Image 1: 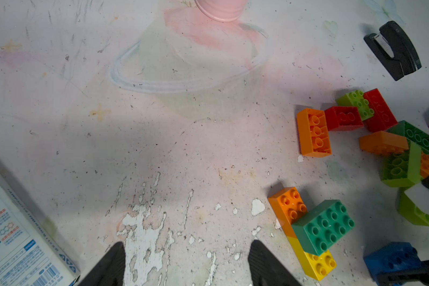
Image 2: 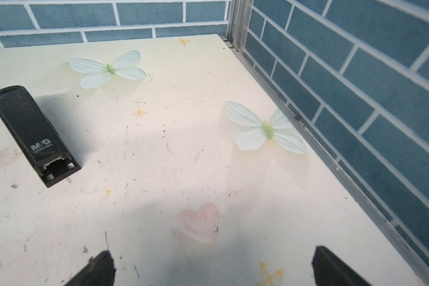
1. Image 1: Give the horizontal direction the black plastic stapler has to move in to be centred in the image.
left
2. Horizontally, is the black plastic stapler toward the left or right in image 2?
left
